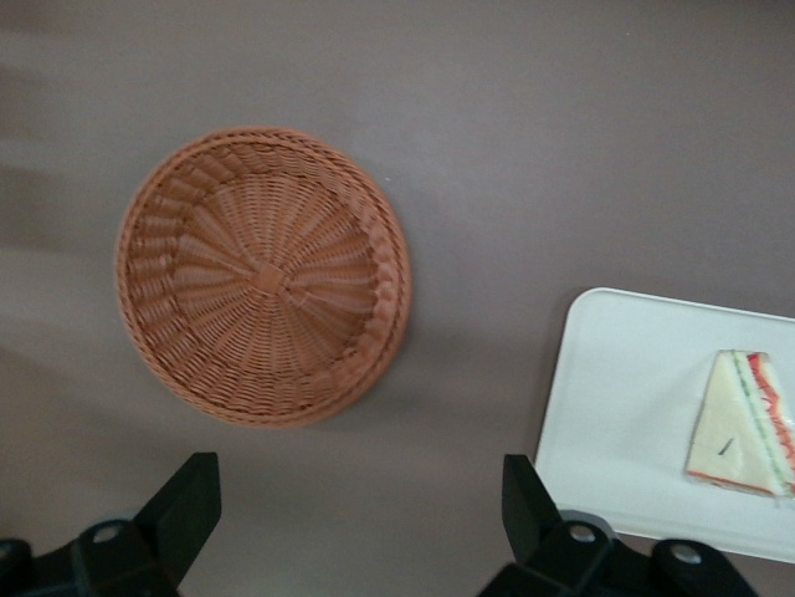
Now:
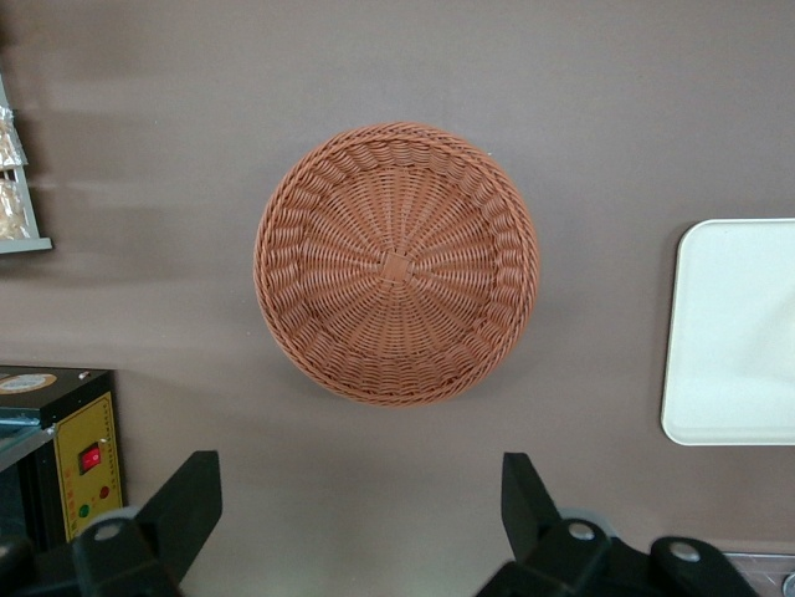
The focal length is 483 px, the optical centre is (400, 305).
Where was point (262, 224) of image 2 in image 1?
[130, 207]
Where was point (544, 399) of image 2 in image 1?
[411, 446]
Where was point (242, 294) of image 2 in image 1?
[114, 278]
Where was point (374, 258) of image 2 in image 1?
[249, 265]
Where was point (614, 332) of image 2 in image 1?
[492, 387]
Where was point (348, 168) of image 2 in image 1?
[235, 167]
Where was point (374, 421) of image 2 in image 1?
[230, 436]
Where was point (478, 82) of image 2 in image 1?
[386, 105]
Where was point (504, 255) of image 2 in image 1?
[383, 286]
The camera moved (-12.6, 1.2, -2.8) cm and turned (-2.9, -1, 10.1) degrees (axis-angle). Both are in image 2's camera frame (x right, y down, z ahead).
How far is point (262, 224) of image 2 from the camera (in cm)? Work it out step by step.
Same point in image 1: (130, 207)
Lens distortion: small
With the camera's turn undone = (130, 207) rotated by (2.9, 1, -10.1) degrees = (123, 231)
Disparity in x = 123 − 262 = -139 px
Pixels from centre = 123 − 400 = -277 px
Depth = (focal length × move right − pixels from centre × move ahead) / disparity = (483 × (-12.6) − (-277) × (-2.8)) / (-139) = (-6085.8 − 775.6) / (-139) = -6861.4 / (-139) = 49.4 cm
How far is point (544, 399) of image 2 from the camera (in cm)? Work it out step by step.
Same point in image 1: (411, 446)
Lens distortion: small
With the camera's turn undone = (411, 446) rotated by (2.9, 1, -10.1) degrees = (441, 415)
Disparity in x = 441 − 544 = -103 px
Pixels from centre = 441 − 400 = 41 px
Depth = (focal length × move right − pixels from centre × move ahead) / disparity = (483 × (-12.6) − 41 × (-2.8)) / (-103) = (-6085.8 − (-114.8)) / (-103) = -5971 / (-103) = 58.0 cm
